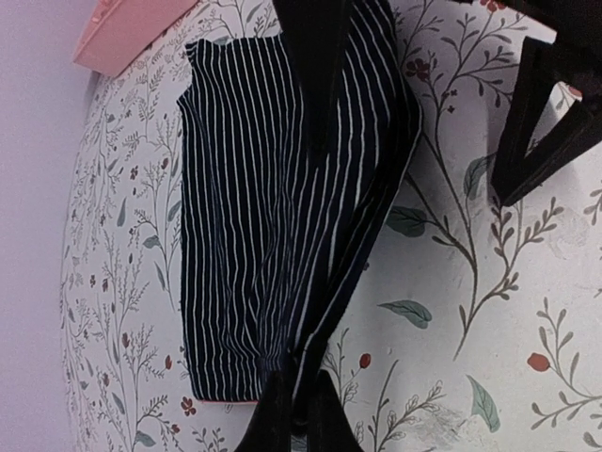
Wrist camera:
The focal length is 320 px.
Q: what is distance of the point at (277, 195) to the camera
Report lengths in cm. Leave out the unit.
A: 19
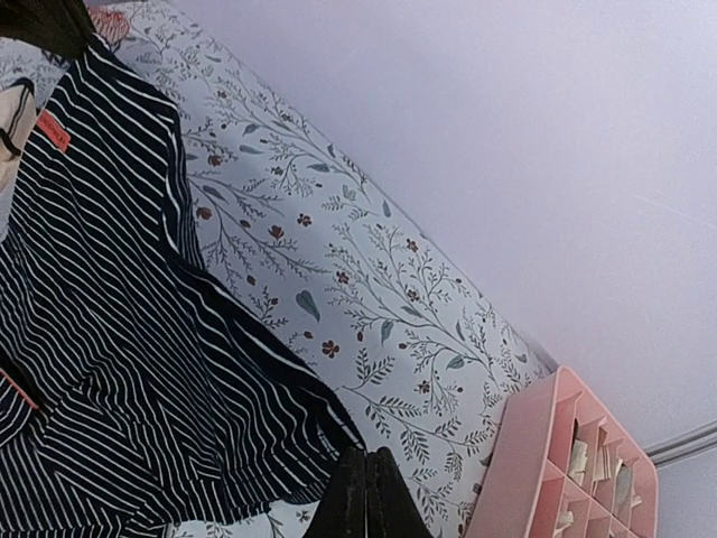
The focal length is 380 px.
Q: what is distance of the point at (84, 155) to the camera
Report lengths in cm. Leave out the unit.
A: 14
